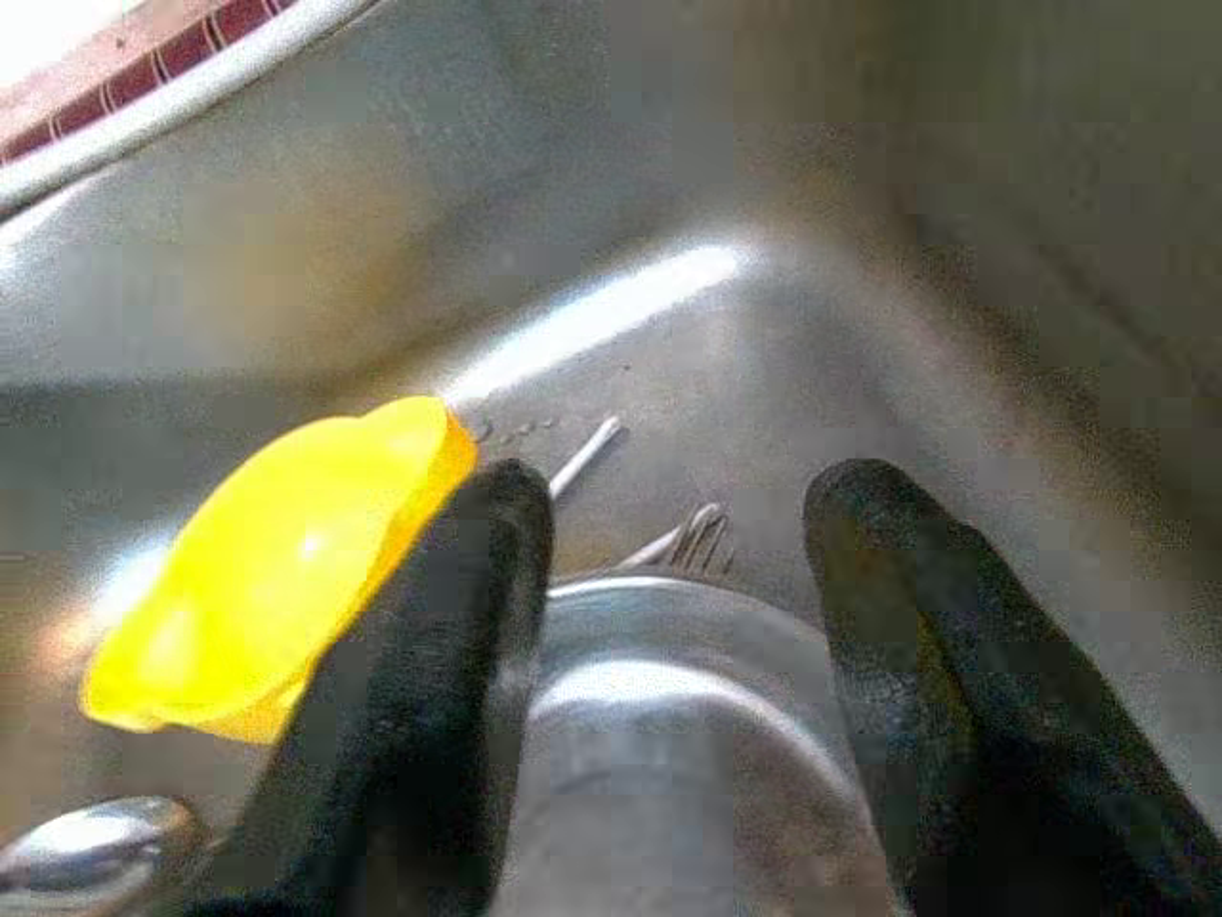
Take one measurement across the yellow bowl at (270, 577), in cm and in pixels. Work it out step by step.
Physical span: about 12.0 cm
Endpoints: (162, 726), (400, 399)
Span in the image = sqrt((400 - 162)^2 + (726 - 399)^2) = 404 px
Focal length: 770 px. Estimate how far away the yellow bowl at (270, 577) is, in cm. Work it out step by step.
Depth = focal length * physical span / span in the image = 770 * 12.0 / 404 = 22.9 cm
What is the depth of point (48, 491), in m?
0.29
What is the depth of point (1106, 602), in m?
0.17
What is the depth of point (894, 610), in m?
0.07
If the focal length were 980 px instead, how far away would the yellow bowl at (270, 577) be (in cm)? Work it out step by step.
Depth = focal length * physical span / span in the image = 980 * 12.0 / 404 = 29.1 cm
